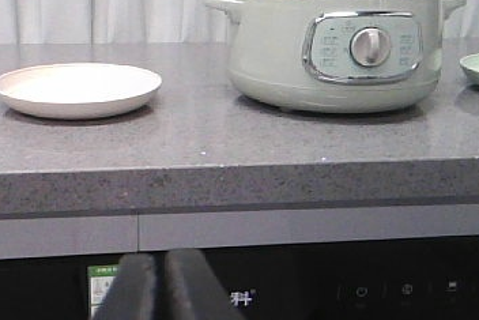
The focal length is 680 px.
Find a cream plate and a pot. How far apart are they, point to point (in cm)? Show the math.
Cream plate: pixel (74, 87), depth ≈ 83.6 cm
Pot: pixel (331, 53), depth ≈ 68.5 cm
Gap in the image plane ≈ 27.9 cm
Depth gap = 83.6 − 68.5 = 15.1 cm
Total distance = √(gap in the image plane² + depth gap²) = √(27.9² + 15.1²) = 31.7 cm
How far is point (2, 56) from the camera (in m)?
1.06
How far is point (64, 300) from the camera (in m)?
0.63
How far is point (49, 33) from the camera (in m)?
1.18
